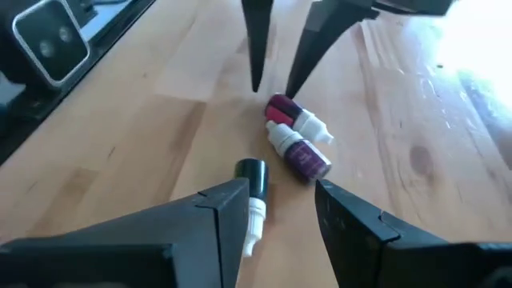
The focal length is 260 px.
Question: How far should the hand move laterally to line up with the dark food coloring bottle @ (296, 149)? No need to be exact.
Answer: 1 centimeter to the right.

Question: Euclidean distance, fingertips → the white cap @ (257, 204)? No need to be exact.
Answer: 3 centimeters.

